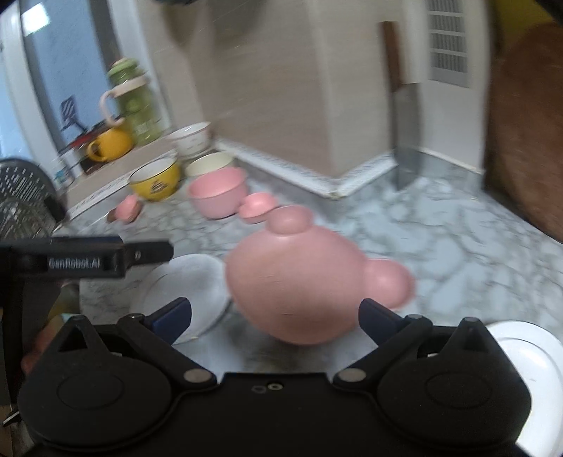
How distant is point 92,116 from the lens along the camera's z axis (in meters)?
0.538

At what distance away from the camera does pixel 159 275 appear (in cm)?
38.2

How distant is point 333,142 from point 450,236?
0.226 metres

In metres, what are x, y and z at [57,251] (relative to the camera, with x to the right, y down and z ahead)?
(-0.133, 0.007, 0.117)

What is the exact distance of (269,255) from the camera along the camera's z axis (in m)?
0.366

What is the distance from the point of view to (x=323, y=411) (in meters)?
0.046

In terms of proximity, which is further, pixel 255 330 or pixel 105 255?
pixel 255 330

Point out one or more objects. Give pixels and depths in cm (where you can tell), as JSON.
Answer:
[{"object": "white plate", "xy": [186, 281], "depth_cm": 36.3}, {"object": "metal basket", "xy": [25, 200]}, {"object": "pink bear-shaped plate", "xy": [295, 281], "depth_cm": 32.9}, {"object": "cleaver", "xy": [404, 116], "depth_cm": 37.2}]

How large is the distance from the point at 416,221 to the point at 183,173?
556mm

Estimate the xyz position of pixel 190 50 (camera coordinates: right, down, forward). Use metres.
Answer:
(-0.214, -0.464, 0.494)

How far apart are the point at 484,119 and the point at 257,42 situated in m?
0.391

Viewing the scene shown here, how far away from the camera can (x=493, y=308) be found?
0.759ft

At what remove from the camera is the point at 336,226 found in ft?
1.292

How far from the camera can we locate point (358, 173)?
384 mm

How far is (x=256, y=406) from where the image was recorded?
1.86 inches

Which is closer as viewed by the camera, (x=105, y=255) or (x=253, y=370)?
(x=105, y=255)

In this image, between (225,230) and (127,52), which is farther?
(127,52)

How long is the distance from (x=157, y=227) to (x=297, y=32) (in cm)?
43.7
